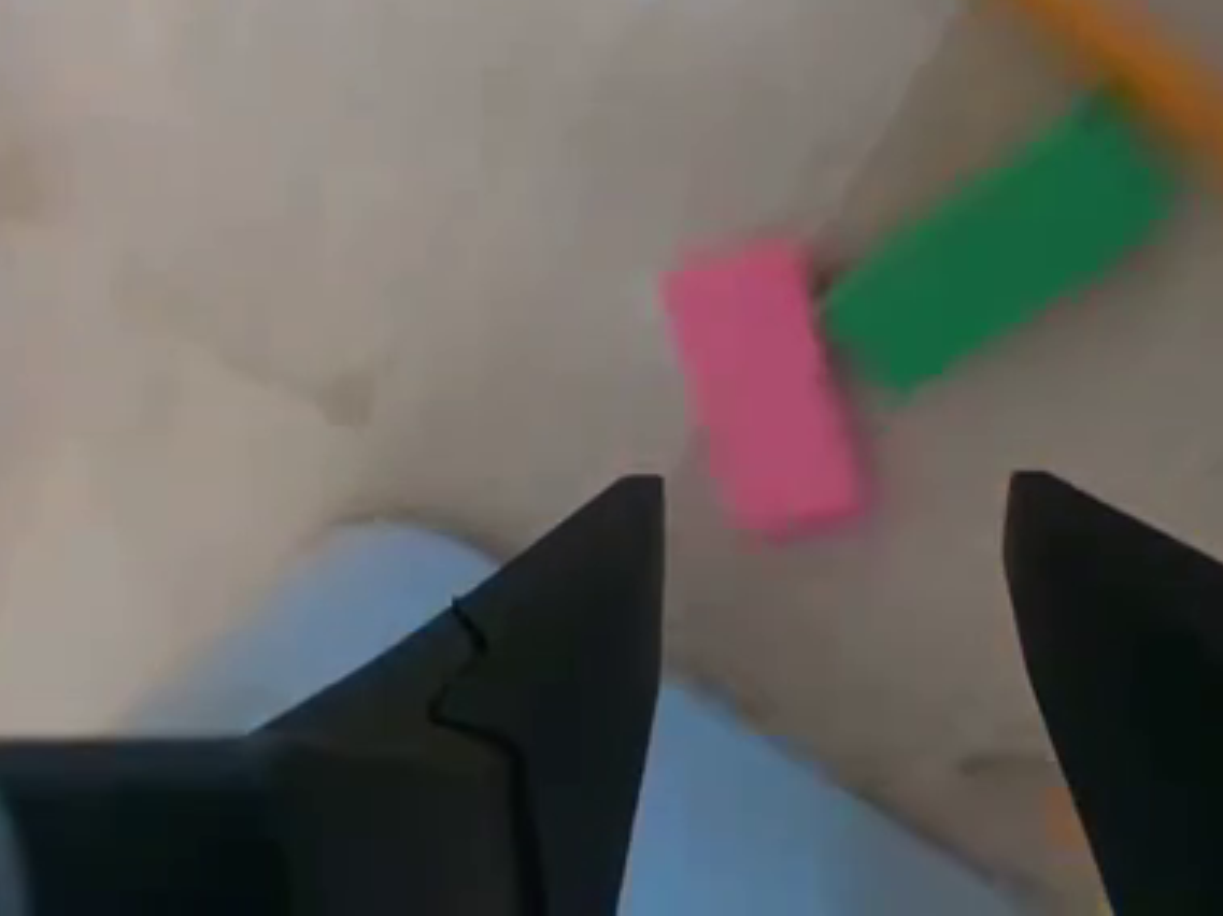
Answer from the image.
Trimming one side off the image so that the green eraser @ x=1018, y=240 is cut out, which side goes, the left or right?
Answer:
right
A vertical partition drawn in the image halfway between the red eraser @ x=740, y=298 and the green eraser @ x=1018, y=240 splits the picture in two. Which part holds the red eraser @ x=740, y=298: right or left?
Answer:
left
